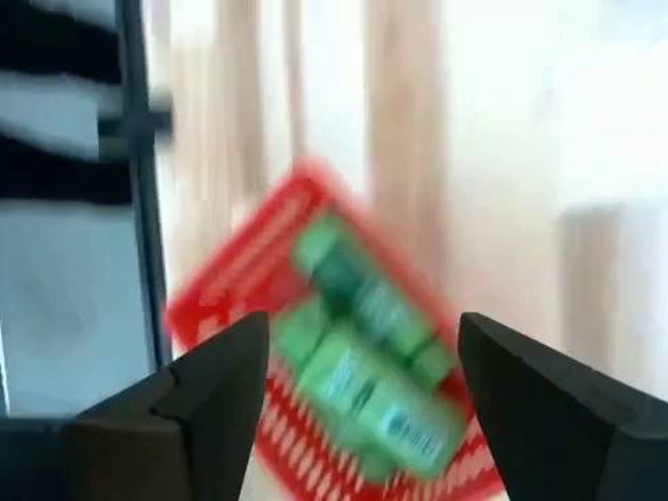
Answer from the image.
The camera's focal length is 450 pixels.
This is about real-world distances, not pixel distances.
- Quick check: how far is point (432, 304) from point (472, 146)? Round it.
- 8 centimeters
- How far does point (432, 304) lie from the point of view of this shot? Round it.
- 23 centimeters
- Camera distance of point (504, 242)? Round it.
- 22 centimeters
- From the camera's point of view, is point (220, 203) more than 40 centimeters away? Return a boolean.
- false
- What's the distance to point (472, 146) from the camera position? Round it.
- 22 centimeters
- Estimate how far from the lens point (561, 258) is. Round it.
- 22 centimeters
